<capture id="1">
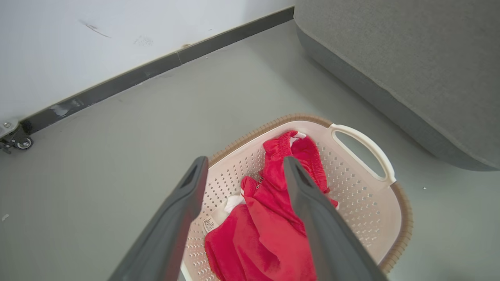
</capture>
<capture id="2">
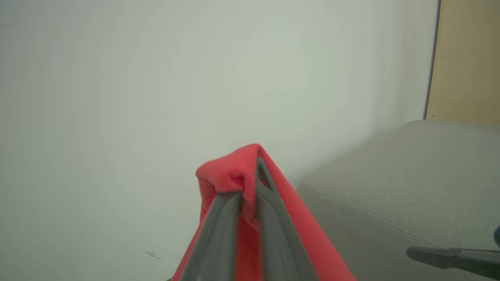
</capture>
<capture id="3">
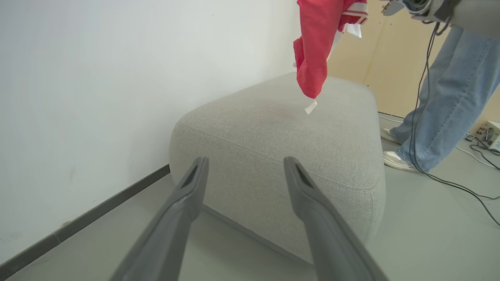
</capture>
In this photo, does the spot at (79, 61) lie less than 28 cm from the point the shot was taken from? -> no
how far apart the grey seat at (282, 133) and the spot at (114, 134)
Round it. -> Somewhere around 52 cm.
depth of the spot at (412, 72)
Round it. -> Around 159 cm.
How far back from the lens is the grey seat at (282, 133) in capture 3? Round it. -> 46 cm.
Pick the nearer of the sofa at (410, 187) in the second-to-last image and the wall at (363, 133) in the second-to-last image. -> The sofa is nearer the lens.
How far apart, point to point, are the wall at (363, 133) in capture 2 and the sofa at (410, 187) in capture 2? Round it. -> Somewhere around 73 cm.
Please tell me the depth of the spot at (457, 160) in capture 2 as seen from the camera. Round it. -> 57 cm.
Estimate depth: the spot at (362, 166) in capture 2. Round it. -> Its depth is about 63 cm.
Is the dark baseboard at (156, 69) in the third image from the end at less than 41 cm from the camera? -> no
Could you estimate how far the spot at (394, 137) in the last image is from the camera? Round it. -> It's 125 cm away.
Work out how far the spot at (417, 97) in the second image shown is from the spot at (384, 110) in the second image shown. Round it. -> Roughly 49 cm.
